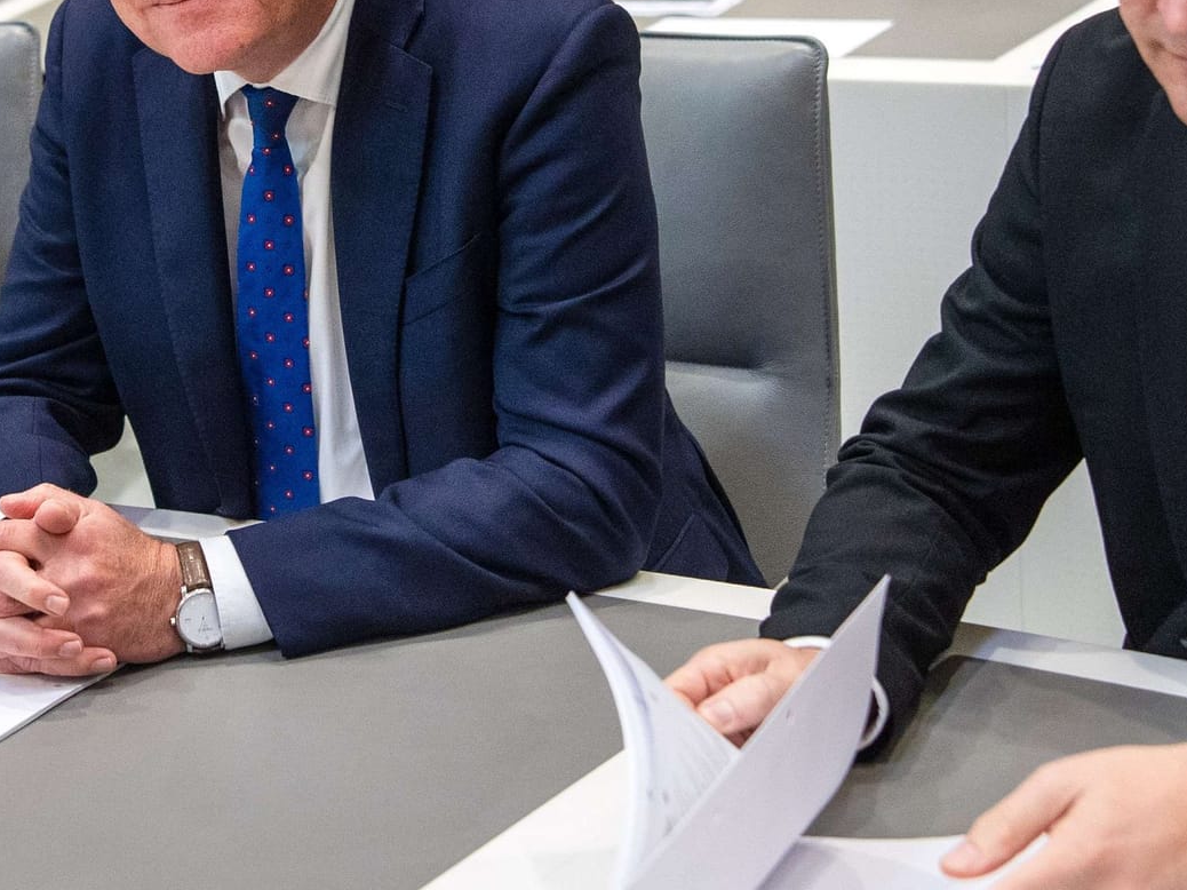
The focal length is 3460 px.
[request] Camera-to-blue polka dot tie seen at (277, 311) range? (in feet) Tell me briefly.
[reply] 7.5 feet from the camera.
